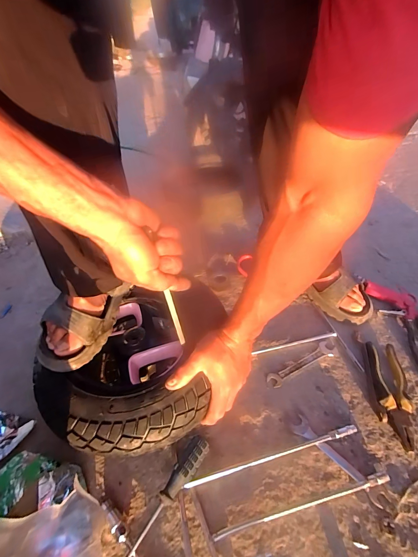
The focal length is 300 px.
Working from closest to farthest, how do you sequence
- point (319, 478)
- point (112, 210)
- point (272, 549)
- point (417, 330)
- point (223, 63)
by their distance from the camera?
point (112, 210) < point (272, 549) < point (319, 478) < point (417, 330) < point (223, 63)

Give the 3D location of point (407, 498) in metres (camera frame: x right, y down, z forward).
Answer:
(0.280, 0.312, 0.419)

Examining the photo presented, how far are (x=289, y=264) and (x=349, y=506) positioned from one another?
368 mm

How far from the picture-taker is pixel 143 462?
0.463m

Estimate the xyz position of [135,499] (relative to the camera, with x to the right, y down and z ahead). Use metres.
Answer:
(-0.106, 0.320, 0.428)

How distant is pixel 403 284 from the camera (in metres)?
0.731

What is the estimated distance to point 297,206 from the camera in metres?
0.291

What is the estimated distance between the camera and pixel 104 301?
1.751 feet

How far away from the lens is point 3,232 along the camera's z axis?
0.953 m

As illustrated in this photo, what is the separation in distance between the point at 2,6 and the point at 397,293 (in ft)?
2.648

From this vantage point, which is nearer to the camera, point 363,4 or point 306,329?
point 363,4

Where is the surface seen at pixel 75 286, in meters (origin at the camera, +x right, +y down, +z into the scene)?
(-0.224, 0.013, 0.499)

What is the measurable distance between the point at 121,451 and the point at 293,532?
256 mm

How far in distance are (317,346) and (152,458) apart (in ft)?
1.204

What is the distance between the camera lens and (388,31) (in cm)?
15.9

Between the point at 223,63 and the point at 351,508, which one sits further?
the point at 223,63

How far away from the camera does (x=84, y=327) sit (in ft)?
1.603

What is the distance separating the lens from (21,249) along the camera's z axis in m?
0.927

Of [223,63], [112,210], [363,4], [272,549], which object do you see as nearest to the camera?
[363,4]

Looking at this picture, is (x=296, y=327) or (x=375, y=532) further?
(x=296, y=327)

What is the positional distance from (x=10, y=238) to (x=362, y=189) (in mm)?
1040

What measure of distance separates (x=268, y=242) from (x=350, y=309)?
0.416 metres

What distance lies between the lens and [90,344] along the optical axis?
0.491 m
